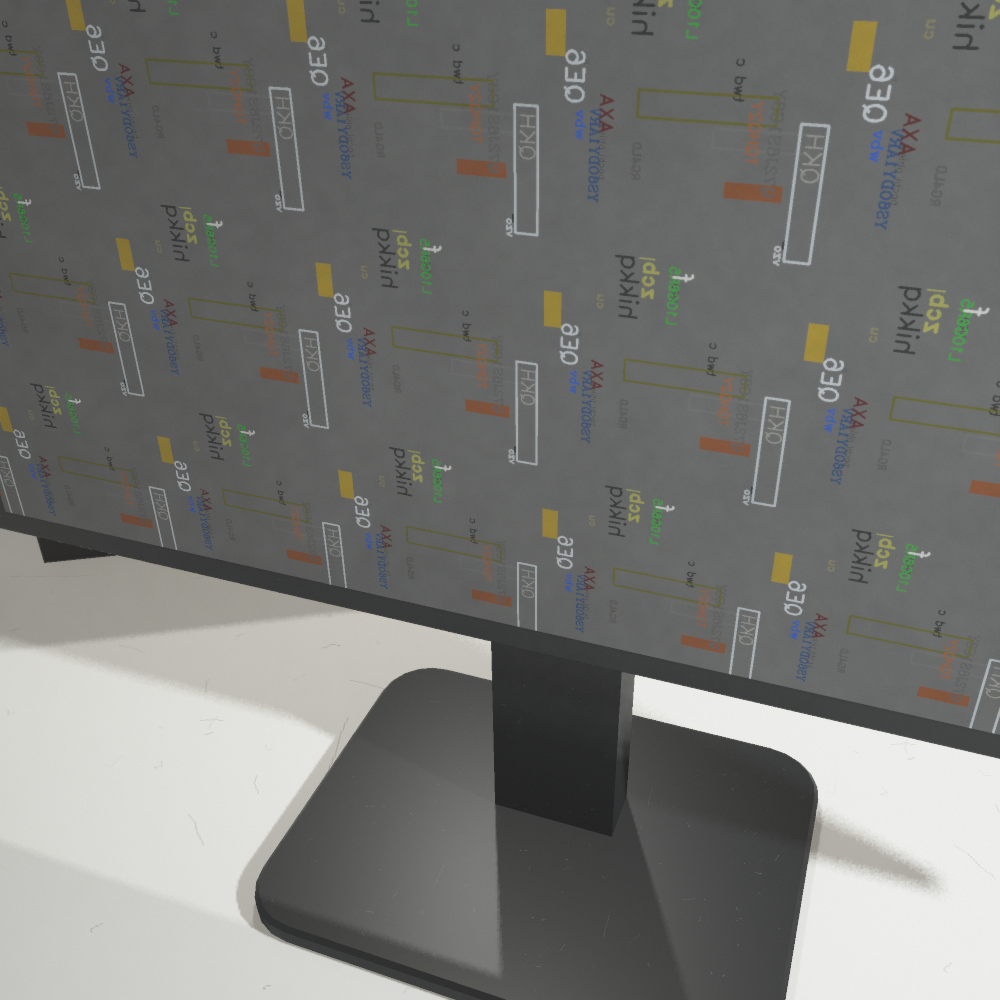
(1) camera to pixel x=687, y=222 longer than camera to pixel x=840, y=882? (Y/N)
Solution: N.
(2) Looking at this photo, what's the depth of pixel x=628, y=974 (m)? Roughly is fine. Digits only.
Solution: 0.42
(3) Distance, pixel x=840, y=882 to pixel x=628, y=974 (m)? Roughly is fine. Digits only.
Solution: 0.11
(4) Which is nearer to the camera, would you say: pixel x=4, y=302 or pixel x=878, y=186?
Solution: pixel x=878, y=186
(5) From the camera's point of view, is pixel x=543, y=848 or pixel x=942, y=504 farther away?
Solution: pixel x=543, y=848
